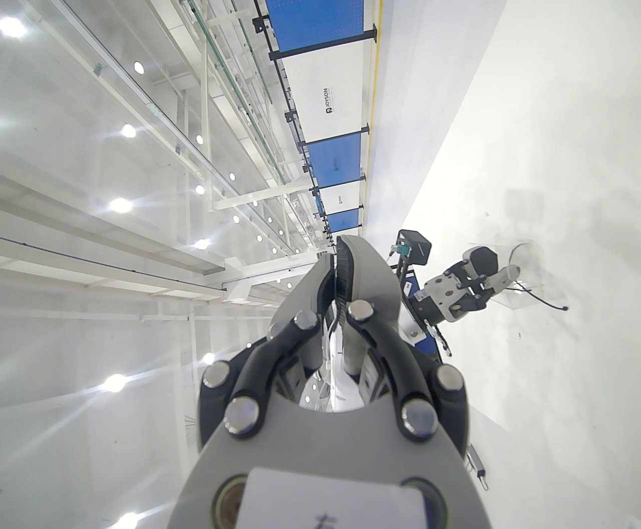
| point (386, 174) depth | 11.5 ft. |
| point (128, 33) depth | 12.5 ft. |
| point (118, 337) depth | 11.3 ft. |
